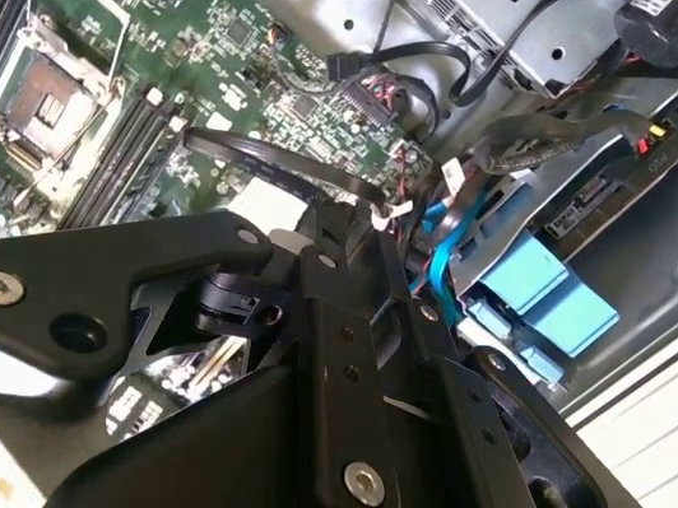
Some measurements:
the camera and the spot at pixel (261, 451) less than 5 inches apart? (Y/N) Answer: Y
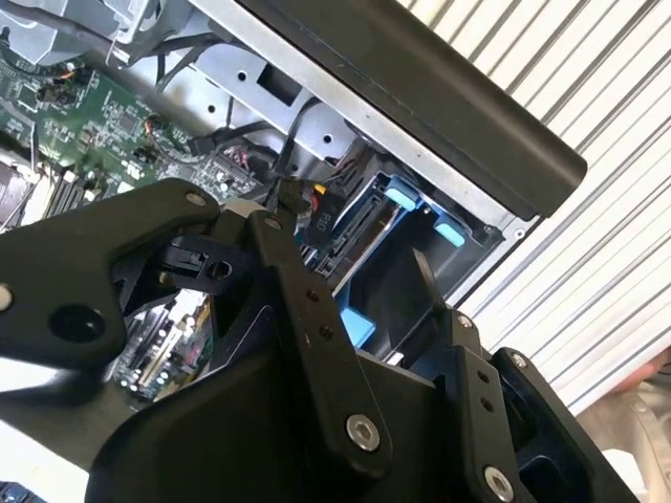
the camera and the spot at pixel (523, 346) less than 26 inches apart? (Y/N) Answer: Y
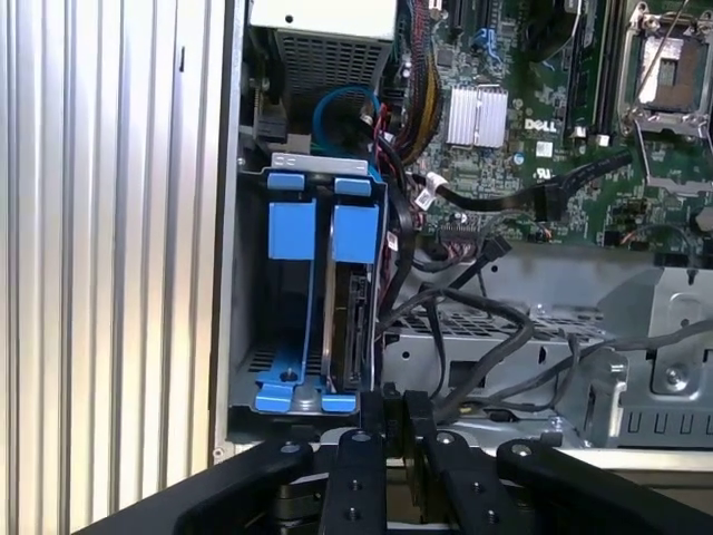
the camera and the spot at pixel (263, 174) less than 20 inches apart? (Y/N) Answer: Y
